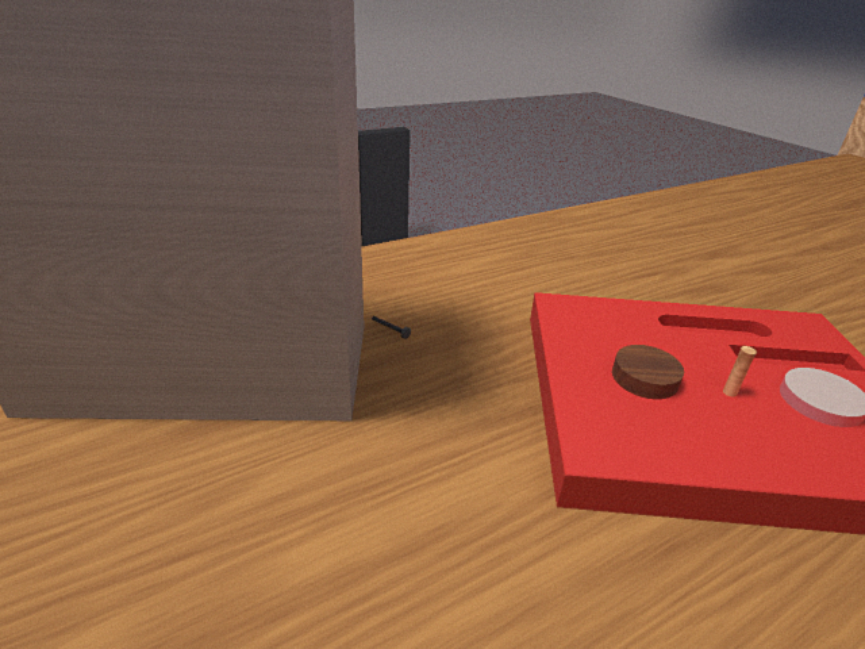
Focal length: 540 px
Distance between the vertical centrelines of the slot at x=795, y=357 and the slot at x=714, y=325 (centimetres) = 4.2
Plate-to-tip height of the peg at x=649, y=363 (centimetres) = 0.9
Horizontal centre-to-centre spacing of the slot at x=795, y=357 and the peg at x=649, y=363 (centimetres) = 9.0
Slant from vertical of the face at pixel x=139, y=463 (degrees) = 90
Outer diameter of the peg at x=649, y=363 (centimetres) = 3.1
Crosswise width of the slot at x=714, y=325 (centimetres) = 1.7
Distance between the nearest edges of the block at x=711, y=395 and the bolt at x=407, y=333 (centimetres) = 7.3
